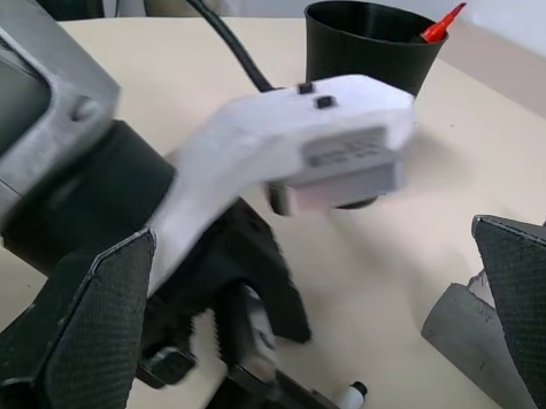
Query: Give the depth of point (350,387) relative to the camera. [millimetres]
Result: Its depth is about 194mm.
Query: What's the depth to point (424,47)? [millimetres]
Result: Approximately 245mm.
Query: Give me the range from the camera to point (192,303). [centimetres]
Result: Close to 13.7cm.
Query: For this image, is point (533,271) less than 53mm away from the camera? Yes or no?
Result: no
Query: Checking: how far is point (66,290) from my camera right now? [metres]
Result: 0.068m or so.
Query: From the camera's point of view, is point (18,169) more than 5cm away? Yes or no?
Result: yes
